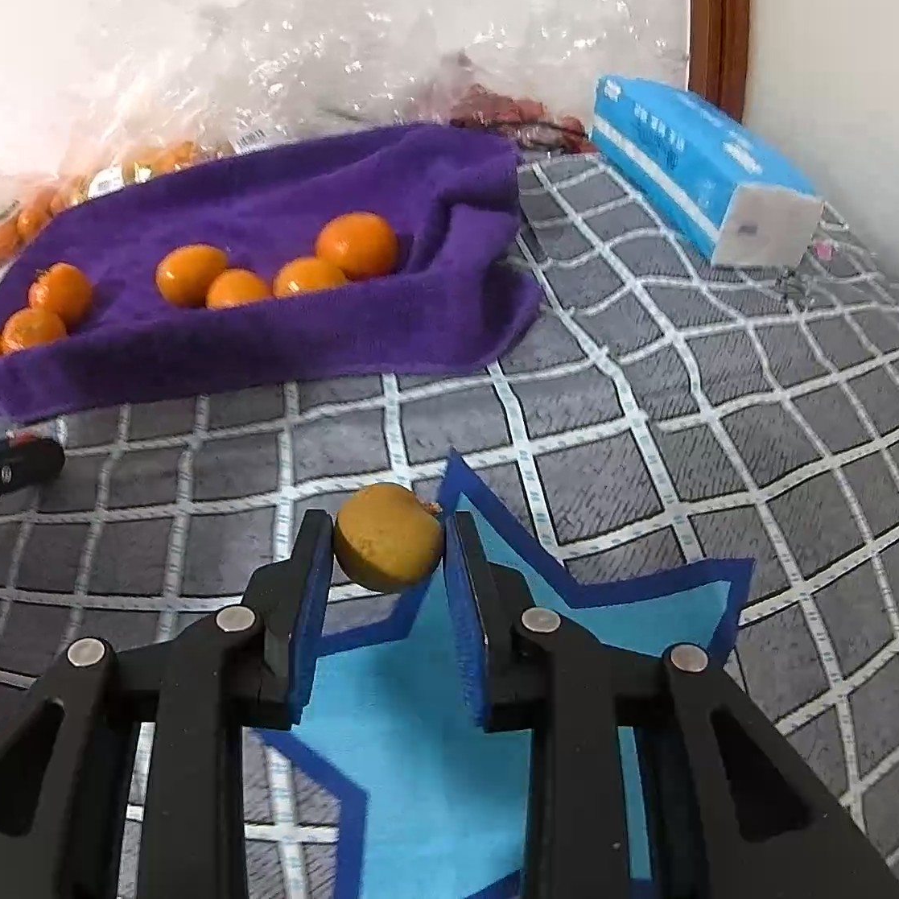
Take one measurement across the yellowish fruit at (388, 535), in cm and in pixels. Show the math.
True size: about 2.7 cm
Opposite edges: (384, 593), (393, 484)
Size in the image = sqrt((393 - 384)^2 + (593 - 484)^2) = 109 px
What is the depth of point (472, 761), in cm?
10.3
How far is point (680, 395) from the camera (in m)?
0.170
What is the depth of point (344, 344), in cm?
20.0
